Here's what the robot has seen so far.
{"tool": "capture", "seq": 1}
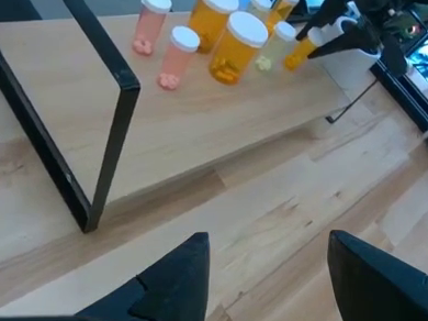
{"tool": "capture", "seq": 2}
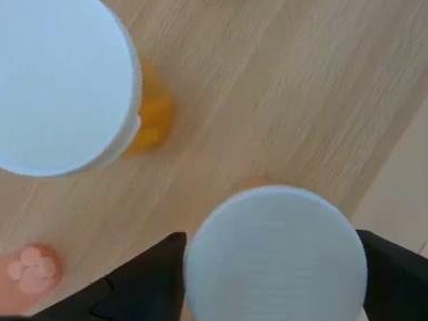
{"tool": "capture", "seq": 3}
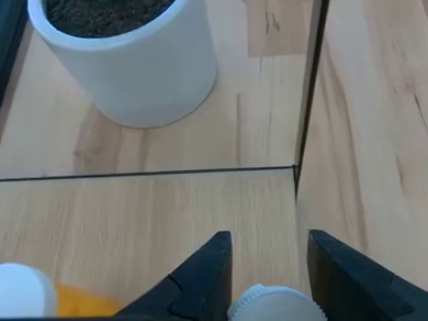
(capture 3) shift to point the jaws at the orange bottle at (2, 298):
left: 0.07 meters and down: 0.00 meters
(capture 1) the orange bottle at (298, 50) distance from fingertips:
0.41 meters
